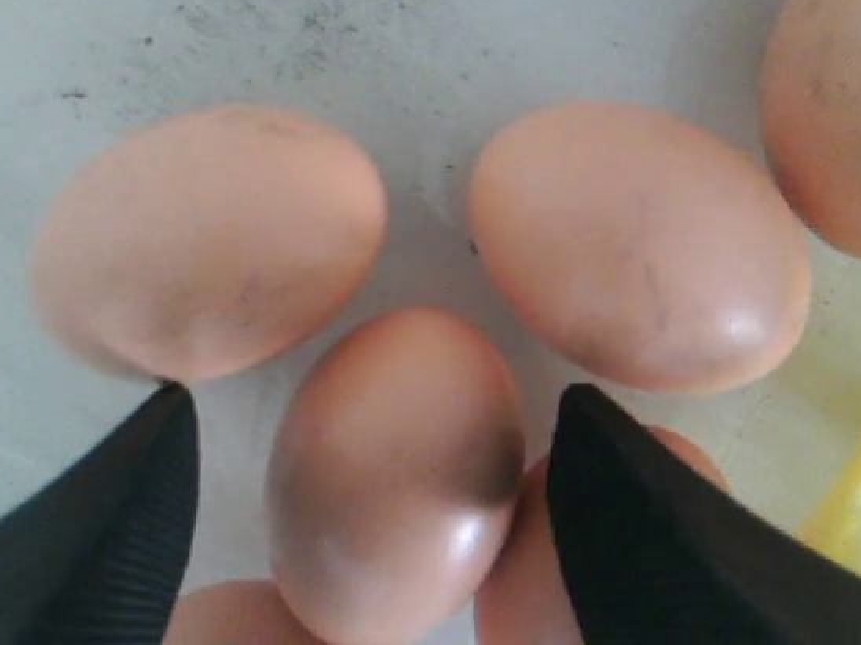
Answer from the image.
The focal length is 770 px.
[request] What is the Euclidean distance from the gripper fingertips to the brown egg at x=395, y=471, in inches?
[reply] 0.2 in
